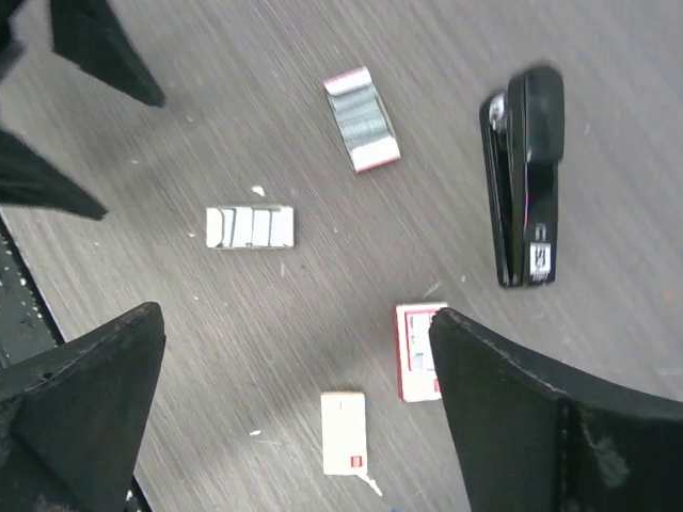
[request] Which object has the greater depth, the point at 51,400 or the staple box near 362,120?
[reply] the staple box near 362,120
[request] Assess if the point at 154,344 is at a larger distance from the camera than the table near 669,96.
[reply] no
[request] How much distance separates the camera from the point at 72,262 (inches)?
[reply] 13.8 in
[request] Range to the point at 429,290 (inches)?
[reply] 13.9 in
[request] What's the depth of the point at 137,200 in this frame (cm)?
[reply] 35.6 cm
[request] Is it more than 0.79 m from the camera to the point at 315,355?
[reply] no
